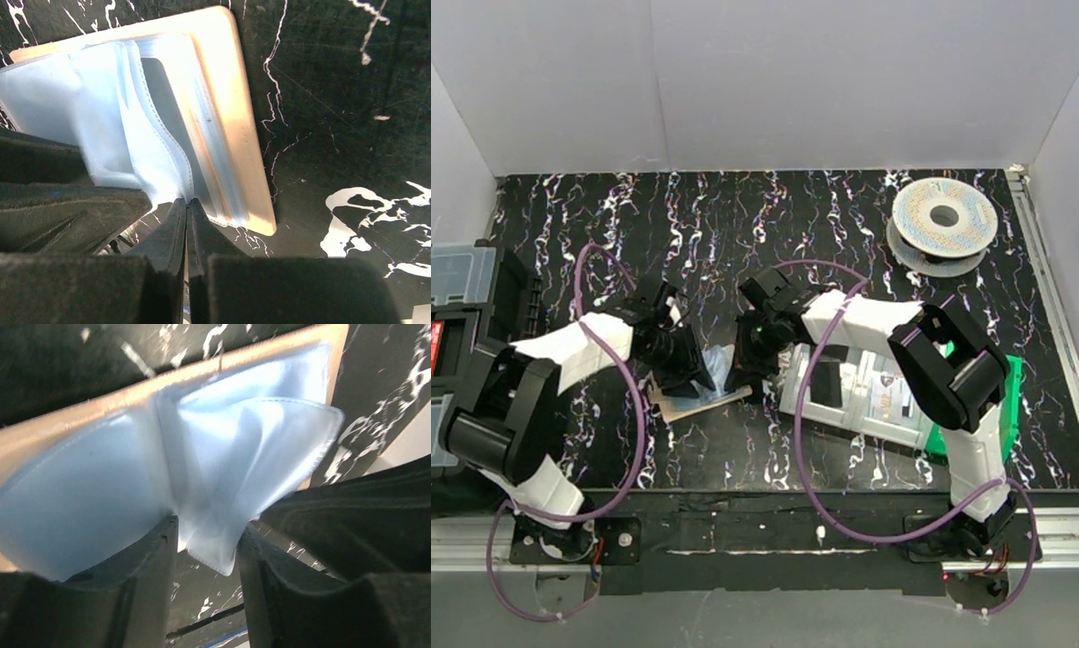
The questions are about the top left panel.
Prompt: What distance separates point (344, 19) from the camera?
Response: 7.4 centimetres.

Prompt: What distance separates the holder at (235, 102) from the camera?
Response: 10.6 centimetres.

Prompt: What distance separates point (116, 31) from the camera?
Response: 11.7 centimetres.

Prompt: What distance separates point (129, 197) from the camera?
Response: 13.6 centimetres.

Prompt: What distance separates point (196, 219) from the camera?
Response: 10.8 centimetres.

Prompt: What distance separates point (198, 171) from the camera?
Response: 13.8 centimetres.

